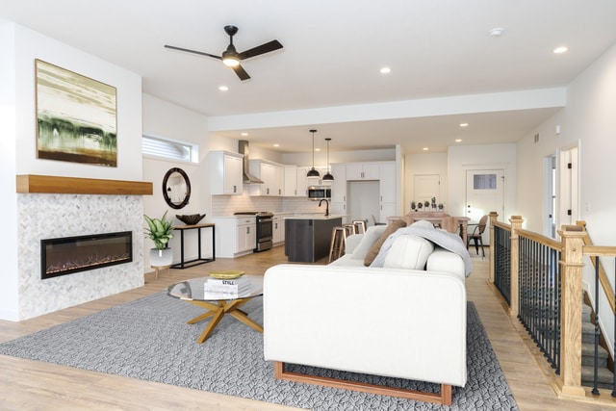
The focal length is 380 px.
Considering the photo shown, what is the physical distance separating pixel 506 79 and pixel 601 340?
139 inches

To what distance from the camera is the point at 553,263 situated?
9.31 feet

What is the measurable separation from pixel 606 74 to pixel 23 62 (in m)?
6.28

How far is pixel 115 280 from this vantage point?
15.7 ft

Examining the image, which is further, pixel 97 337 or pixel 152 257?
pixel 152 257

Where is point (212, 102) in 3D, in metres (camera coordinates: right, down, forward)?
(-1.64, -1.76, 6.42)

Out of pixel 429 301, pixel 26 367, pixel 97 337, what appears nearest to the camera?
pixel 429 301

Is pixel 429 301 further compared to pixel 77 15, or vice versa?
pixel 77 15

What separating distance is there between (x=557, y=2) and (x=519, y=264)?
2382 mm

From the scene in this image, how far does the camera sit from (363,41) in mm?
4023

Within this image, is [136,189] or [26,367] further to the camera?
[136,189]

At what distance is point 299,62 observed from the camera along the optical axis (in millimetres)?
4574

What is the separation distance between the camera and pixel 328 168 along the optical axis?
10.6 metres

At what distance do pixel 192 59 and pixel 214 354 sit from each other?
11.2 feet

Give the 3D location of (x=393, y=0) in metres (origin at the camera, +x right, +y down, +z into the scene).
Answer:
(0.73, -1.75, 3.20)

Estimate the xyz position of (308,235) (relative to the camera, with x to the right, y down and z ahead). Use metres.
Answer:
(0.01, 0.57, 7.16)

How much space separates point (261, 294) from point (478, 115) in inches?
198

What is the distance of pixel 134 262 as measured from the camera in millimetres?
5074

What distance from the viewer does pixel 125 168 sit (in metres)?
4.94

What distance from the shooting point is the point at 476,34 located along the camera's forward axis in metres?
3.82

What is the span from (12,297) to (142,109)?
3273mm

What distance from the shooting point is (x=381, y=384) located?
2.32m

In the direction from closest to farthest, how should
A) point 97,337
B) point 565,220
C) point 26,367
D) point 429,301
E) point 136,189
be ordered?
point 429,301 < point 26,367 < point 97,337 < point 136,189 < point 565,220
